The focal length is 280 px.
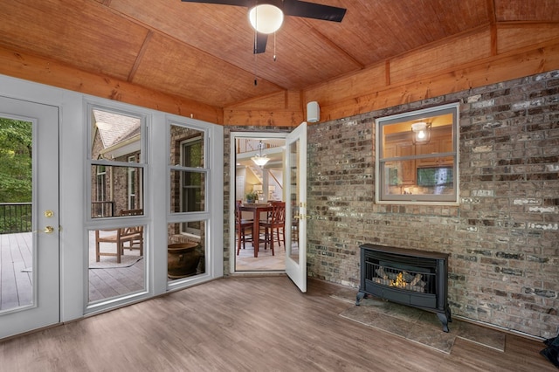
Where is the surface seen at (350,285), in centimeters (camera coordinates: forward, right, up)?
(373, 96, -133)

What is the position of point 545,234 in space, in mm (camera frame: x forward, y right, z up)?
(2412, 2309, -421)

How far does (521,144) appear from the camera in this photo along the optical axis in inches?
99.1

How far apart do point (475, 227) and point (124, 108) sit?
159 inches

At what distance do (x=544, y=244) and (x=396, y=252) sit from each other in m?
1.21

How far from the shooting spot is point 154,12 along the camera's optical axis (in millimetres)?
2332

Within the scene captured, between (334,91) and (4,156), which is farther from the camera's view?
(334,91)

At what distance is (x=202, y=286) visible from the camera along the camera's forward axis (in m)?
3.85

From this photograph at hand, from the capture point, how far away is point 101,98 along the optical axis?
3092 mm

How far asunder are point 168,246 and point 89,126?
1914 mm

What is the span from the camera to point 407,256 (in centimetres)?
288

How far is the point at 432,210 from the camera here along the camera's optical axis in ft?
9.96

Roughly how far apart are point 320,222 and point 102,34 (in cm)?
332

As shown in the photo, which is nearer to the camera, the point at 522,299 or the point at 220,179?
the point at 522,299

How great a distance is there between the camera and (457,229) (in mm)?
2869

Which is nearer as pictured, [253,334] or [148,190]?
[253,334]

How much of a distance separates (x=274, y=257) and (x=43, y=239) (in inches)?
148

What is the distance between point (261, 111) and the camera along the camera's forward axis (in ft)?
13.9

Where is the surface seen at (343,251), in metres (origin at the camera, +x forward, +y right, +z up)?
(3.81, 0.88, -0.90)

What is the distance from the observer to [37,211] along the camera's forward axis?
8.80 feet

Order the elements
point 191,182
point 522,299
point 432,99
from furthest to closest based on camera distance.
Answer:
point 191,182
point 432,99
point 522,299

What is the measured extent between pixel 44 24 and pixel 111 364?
9.36ft

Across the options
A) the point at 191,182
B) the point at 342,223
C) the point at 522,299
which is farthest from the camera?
the point at 191,182
